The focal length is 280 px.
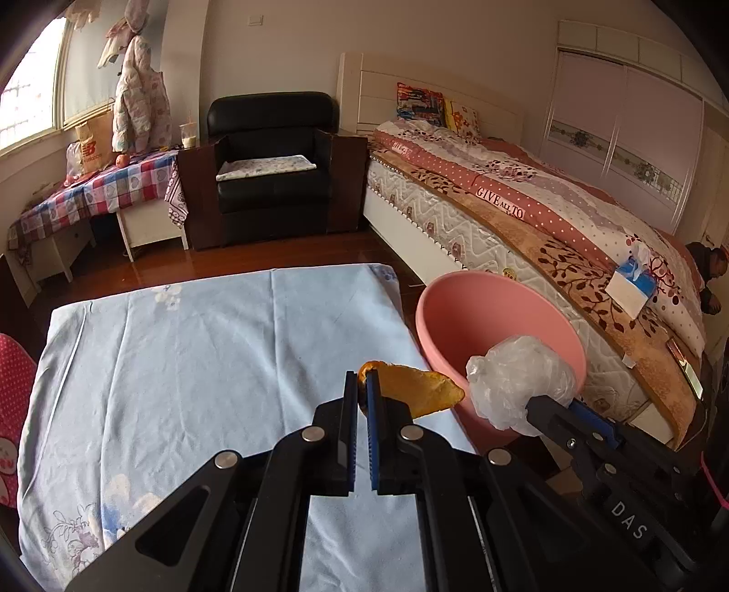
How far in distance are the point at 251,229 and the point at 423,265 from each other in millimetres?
847

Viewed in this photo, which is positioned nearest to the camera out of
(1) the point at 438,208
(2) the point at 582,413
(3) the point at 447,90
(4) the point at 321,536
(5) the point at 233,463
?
(5) the point at 233,463

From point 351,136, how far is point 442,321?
3.828 ft

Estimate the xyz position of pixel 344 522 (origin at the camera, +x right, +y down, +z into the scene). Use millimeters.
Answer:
(-14, 157, 163)

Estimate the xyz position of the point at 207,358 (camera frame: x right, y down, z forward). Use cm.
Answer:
(-16.2, 5.1, 25.9)

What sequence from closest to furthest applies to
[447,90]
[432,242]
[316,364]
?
[316,364] → [432,242] → [447,90]

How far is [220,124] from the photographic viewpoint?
1257mm

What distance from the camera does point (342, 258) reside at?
4.355 ft

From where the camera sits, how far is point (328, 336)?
30.3cm

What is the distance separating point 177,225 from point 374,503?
4.667 feet

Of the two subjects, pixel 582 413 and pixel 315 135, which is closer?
pixel 582 413

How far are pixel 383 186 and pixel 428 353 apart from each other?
1135 millimetres

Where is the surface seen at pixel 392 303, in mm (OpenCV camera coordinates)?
(35, -8, 333)

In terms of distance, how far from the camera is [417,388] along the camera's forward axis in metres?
0.15

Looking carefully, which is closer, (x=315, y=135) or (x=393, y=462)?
(x=393, y=462)

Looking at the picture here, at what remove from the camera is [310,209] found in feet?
4.36

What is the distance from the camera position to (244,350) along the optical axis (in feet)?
0.90

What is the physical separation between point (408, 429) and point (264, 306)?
0.915ft

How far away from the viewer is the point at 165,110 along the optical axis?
1.03m

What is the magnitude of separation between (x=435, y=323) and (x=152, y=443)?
347 millimetres

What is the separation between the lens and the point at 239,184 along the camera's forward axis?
3.620 feet

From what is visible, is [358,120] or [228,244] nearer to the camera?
[228,244]

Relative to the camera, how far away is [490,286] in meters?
0.37
